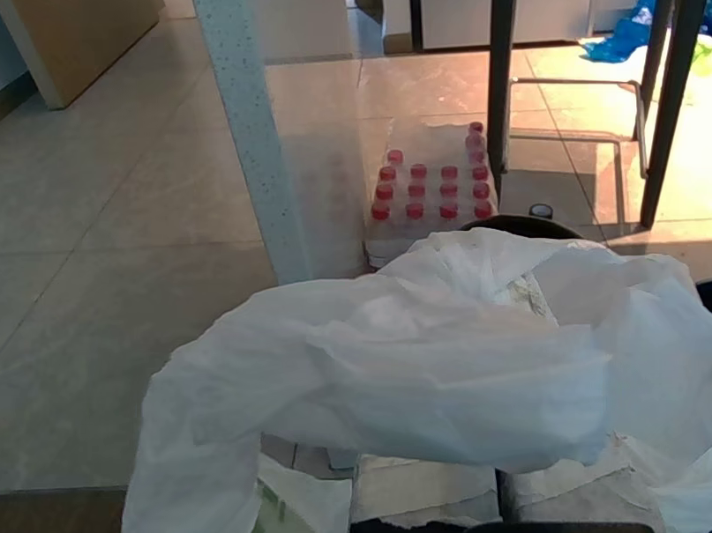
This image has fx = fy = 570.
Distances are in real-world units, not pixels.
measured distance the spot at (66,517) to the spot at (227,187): 0.90m
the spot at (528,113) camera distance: 1.72m
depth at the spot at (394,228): 1.02m
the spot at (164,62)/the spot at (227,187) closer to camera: the spot at (227,187)
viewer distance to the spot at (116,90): 2.19m
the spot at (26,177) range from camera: 1.72m
